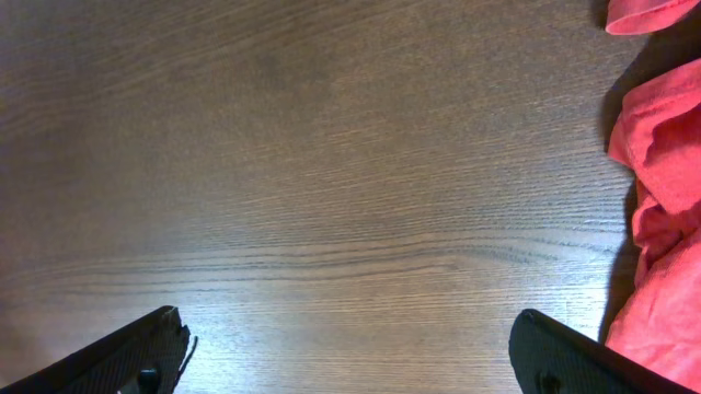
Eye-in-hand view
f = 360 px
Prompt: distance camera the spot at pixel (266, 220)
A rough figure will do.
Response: Around 27 cm

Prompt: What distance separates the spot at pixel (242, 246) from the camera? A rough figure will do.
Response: Around 29 cm

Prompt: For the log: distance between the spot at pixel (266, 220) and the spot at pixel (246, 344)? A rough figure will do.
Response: Around 12 cm

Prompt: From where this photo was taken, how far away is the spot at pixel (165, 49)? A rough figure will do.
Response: Around 27 cm

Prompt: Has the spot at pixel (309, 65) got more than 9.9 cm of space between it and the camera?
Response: Yep

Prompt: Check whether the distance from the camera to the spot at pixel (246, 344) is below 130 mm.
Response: Nope

